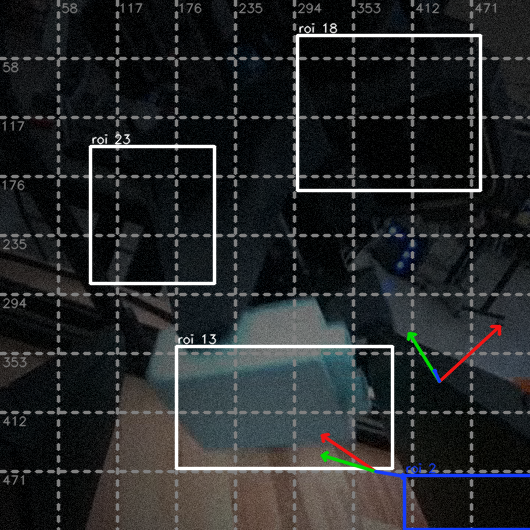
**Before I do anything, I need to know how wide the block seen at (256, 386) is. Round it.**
4 centimetres

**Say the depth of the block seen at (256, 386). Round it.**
10 centimetres

